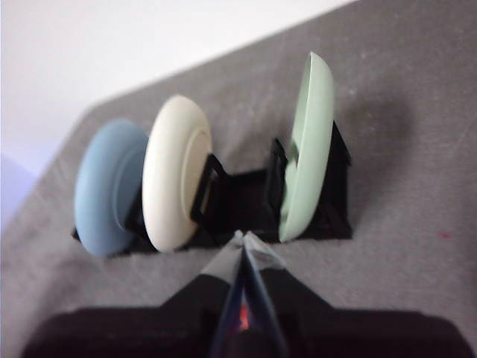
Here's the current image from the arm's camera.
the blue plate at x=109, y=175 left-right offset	17.2 centimetres to the left
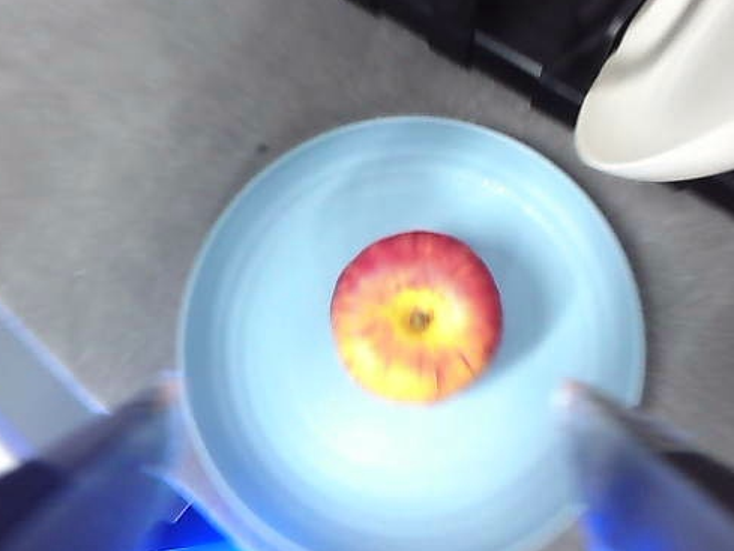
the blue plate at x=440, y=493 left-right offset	2.9 centimetres to the right
